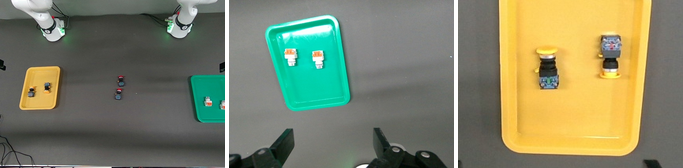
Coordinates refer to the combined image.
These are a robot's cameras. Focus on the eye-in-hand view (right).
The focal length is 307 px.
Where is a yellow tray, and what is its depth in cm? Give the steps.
Location: (572, 117)
Edge pixels: (500, 64), (645, 69)
Apparent size = √((645 − 500)² + (69 − 64)²) = 145 px
Physical size ≈ 26.6 cm
Depth = focal length × physical size ÷ apparent size = 307 × 26.6 ÷ 145 = 56.3 cm
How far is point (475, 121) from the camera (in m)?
0.617
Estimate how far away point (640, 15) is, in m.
0.543
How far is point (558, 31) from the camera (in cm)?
57.1
